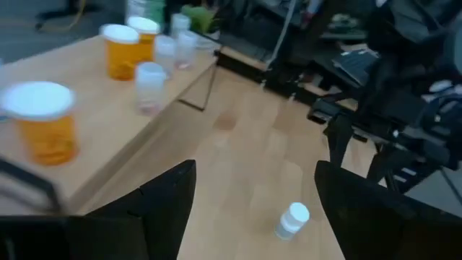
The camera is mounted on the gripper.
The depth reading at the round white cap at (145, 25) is 34.6 cm.
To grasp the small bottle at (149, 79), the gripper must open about 3.3 cm.
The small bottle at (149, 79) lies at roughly 28.4 cm from the camera.
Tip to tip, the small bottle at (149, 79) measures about 6.9 cm.
